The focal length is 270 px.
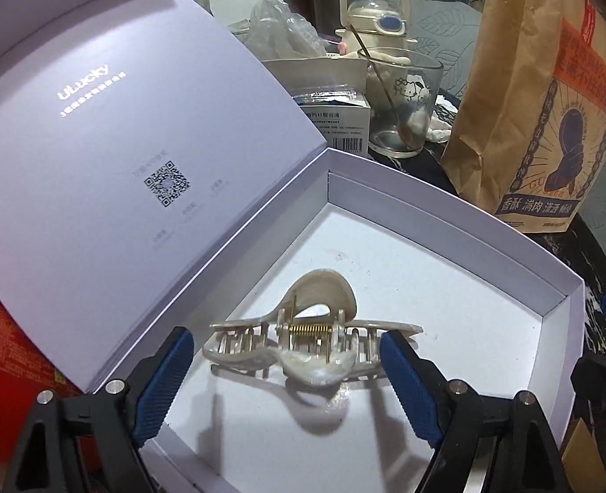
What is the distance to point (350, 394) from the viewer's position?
5.56 inches

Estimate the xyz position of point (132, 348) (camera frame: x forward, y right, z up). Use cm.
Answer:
(10.8, -8.4, -5.0)

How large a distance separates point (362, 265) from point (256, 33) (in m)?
0.252

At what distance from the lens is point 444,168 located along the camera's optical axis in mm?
248

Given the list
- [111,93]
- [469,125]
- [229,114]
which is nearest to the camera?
[111,93]

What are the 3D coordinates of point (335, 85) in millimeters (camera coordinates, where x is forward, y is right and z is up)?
(218, 33, 149)

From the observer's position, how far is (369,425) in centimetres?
12.9

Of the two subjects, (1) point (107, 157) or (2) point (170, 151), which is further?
(2) point (170, 151)

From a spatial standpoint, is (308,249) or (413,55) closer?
(308,249)

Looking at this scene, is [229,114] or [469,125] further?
[469,125]

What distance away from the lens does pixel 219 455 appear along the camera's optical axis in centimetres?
11.9

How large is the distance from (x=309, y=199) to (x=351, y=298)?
0.331 ft

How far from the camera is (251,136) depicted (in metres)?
0.155

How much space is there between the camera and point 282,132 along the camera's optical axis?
0.169m

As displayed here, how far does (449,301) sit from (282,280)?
122 millimetres

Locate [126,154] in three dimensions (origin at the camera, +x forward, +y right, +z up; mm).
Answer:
(113, -89, 49)

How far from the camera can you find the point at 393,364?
0.319ft

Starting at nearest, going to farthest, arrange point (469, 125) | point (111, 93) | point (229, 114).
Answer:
1. point (111, 93)
2. point (229, 114)
3. point (469, 125)

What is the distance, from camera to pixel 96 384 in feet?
0.304

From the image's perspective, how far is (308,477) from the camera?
112 mm

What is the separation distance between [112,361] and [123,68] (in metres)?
0.166

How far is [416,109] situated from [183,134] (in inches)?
8.74

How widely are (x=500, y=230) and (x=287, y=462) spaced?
195mm
